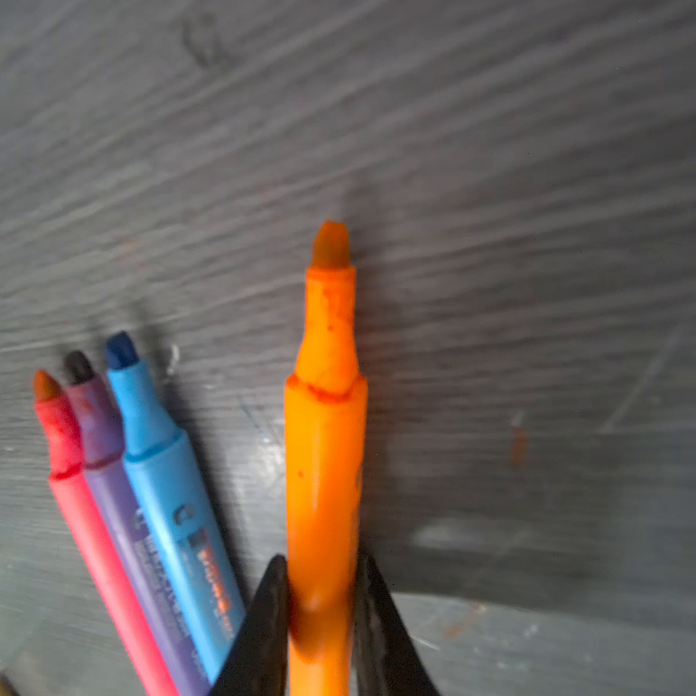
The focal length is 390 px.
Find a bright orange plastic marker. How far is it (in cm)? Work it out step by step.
Position in the image: (326, 385)
Edges: (286, 458), (362, 458)
Apparent span = 362 − 286 = 76 px
Real span ≈ 1.4 cm
Distance from the camera = focal length × real span ÷ apparent span = 390 × 1.4 ÷ 76 = 7.2 cm
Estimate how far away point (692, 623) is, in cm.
7.1
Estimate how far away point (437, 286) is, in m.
0.065
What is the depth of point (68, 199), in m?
0.084
